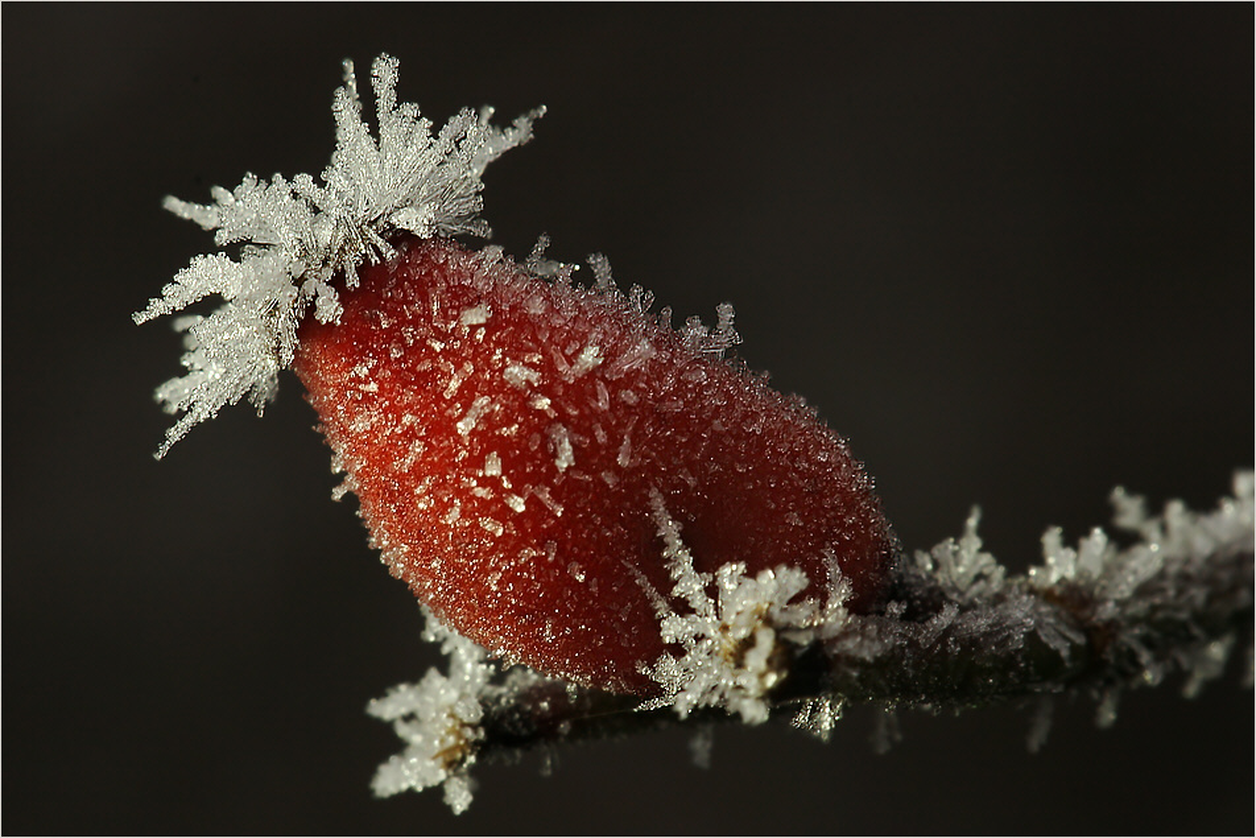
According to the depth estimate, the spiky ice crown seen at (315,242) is 4 cm from the camera.
